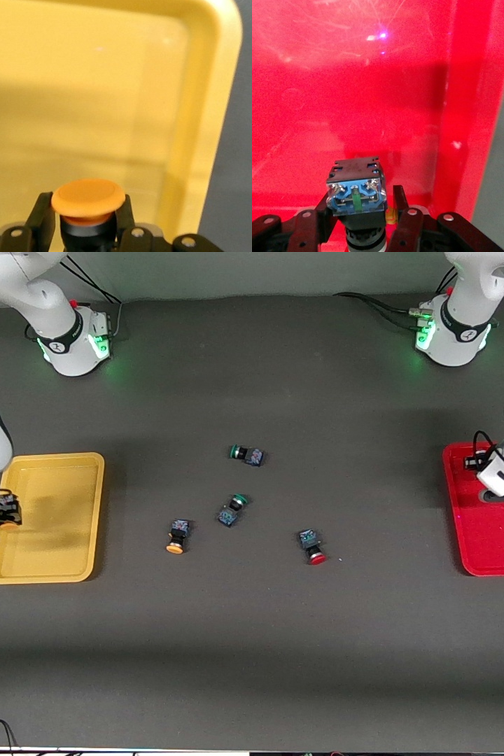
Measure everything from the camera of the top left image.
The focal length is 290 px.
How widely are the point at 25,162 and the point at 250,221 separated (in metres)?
0.195

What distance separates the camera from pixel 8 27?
0.643 feet

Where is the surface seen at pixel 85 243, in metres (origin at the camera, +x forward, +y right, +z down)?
(0.139, -0.020, 0.056)

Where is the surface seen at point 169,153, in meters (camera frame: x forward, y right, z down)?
(0.233, 0.034, 0.021)

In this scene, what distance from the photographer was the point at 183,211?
22.5cm

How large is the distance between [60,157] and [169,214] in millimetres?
99

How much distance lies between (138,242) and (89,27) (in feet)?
0.483

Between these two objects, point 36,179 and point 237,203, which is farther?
point 237,203

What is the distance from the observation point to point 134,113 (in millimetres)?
222

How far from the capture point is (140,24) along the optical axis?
0.669ft

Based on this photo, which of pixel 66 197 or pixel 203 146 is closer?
pixel 66 197

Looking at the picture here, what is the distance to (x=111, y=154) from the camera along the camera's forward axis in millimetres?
230

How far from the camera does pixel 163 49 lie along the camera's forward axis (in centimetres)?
21.0

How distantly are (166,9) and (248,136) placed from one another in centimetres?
11.8

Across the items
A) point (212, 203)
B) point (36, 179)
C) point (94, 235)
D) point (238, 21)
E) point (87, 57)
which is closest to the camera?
point (94, 235)

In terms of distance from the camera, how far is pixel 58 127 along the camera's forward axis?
220 millimetres

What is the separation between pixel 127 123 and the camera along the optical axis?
224 mm

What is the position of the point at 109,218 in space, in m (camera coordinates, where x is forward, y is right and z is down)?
(0.140, -0.008, 0.044)

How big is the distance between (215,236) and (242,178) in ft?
0.189

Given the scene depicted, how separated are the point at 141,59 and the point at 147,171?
3.47 inches

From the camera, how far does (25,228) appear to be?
11.9 cm

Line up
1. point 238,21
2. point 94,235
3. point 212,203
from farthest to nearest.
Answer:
point 212,203 → point 238,21 → point 94,235
